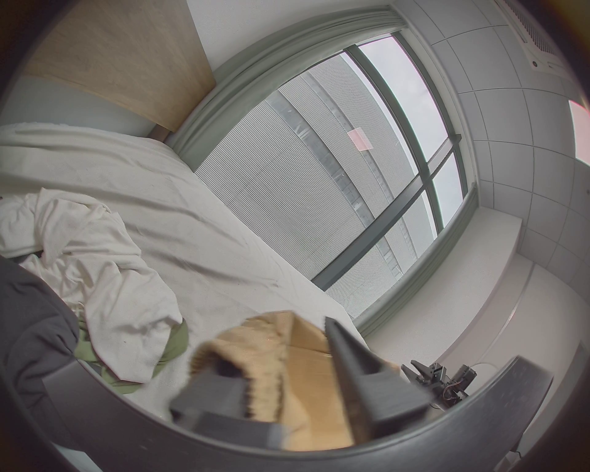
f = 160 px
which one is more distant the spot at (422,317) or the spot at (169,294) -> Given the spot at (422,317) and the spot at (169,294), the farther one from the lens is the spot at (422,317).
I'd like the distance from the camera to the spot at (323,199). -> The distance from the camera to the spot at (323,199) is 1.21 m.
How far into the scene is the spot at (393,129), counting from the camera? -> The spot at (393,129) has a depth from the camera of 1.16 m.
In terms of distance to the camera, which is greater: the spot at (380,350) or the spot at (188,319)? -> For the spot at (380,350) versus the spot at (188,319), the deeper object is the spot at (380,350).
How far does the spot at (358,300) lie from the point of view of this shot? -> The distance between the lens and the spot at (358,300) is 1.54 m.
